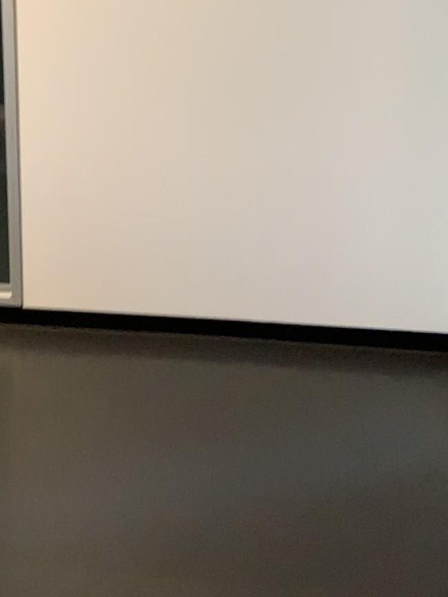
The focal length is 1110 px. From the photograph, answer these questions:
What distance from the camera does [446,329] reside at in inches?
141

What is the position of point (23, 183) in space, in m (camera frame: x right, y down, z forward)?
(-0.63, -0.36, 3.47)

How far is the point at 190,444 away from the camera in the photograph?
121 inches

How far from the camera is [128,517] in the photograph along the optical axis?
2735 mm

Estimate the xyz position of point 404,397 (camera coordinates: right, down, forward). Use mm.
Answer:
(523, 281, 3343)

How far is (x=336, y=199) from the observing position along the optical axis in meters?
3.43

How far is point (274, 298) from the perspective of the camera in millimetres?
3572

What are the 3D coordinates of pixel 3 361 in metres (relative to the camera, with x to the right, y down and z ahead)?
(-0.68, 0.19, 3.46)

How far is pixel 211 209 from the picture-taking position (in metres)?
3.46

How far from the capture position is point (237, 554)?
2.62 metres

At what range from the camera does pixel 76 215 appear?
3.50 meters

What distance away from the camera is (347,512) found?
2786 mm
